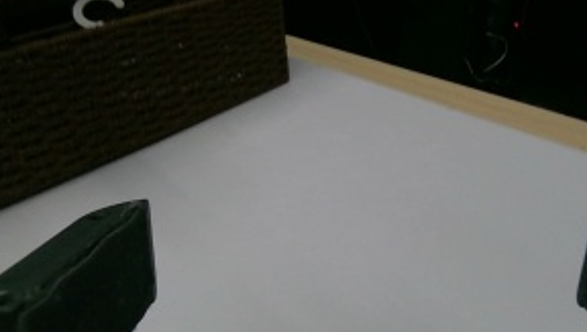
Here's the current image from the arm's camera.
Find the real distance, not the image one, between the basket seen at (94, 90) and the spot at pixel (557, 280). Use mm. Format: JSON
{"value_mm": 400}
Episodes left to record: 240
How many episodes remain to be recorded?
There are 240 episodes left to record.
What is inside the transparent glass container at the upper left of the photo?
The container at the upper left is not transparent glass; it is opaque and has a dark, woven-looking texture.
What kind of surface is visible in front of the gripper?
The surface is a plain, flat white one with a light wood-coloured strip along its far edge.
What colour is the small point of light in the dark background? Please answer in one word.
Red
